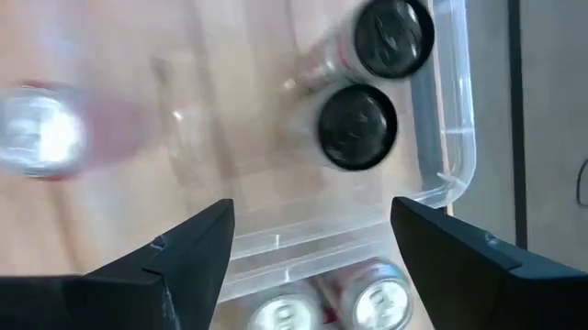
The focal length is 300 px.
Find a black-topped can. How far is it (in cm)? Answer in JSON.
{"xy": [345, 120], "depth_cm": 18.2}
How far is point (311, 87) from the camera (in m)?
0.308
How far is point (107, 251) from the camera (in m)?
0.307
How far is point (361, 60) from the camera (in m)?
0.181
